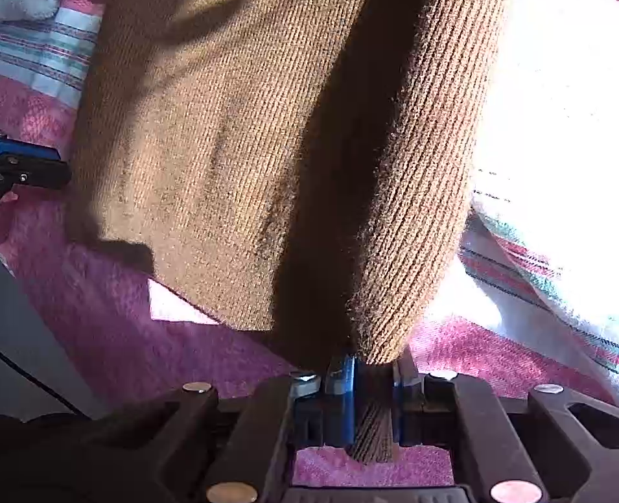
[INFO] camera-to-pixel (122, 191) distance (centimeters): 26.8
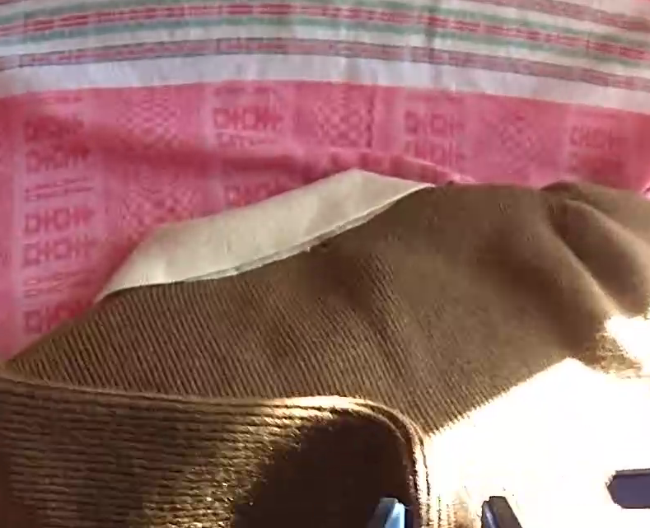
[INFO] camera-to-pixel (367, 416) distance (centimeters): 15.2
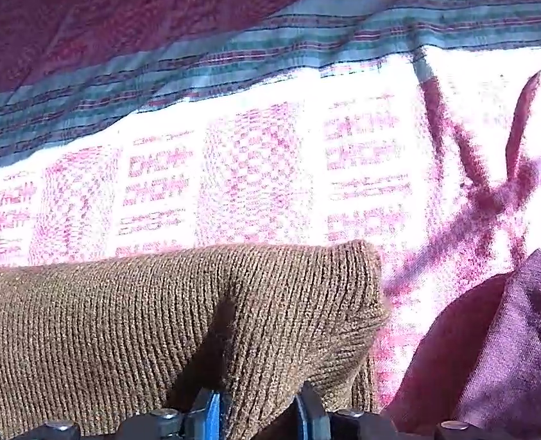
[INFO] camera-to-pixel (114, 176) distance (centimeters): 25.9
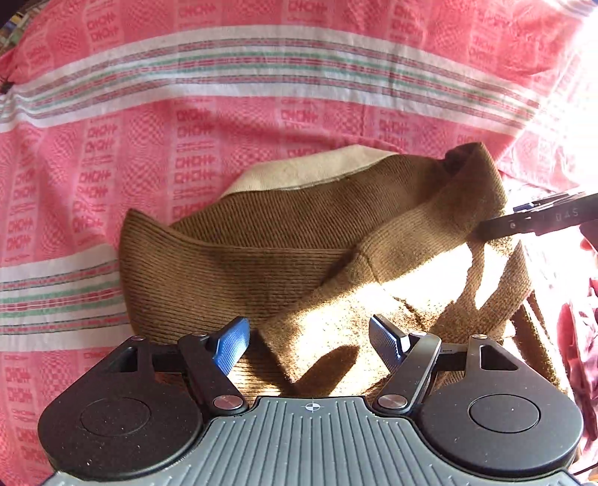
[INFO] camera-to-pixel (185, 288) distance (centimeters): 16.0
